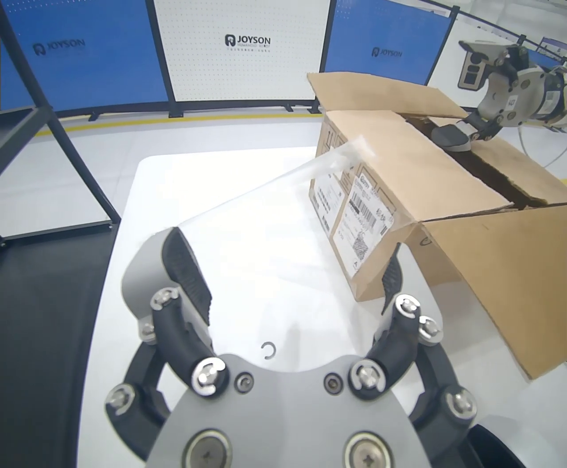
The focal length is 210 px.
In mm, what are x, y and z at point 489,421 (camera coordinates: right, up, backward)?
(230, -215, -209)

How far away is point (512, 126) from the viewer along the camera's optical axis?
0.256m

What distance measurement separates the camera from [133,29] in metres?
1.538

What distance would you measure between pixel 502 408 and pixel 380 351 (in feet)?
1.053

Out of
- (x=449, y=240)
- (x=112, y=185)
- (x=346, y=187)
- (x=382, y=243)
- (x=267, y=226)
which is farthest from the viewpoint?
(x=112, y=185)

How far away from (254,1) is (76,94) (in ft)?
5.703

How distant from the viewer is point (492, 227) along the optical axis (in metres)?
0.175

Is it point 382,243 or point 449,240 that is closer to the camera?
point 449,240

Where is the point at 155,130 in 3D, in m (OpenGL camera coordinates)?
(-1.221, 0.957, -1.883)

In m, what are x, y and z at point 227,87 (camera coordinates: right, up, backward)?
(-0.610, 1.476, -2.068)

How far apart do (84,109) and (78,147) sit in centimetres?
52.1

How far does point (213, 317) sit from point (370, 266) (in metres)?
0.206

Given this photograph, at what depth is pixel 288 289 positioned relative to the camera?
0.991 ft

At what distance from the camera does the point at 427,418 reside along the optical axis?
0.058 m

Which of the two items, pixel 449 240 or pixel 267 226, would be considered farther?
pixel 267 226

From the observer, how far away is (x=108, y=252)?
1.899ft

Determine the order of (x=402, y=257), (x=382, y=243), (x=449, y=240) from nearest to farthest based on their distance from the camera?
(x=402, y=257) < (x=449, y=240) < (x=382, y=243)

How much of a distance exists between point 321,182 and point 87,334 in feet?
1.930

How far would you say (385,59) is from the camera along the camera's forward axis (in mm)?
2257

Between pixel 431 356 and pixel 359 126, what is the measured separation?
288mm

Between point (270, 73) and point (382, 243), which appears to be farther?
point (270, 73)

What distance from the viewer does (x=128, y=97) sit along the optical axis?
6.119ft

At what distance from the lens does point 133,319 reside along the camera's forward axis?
0.253 m
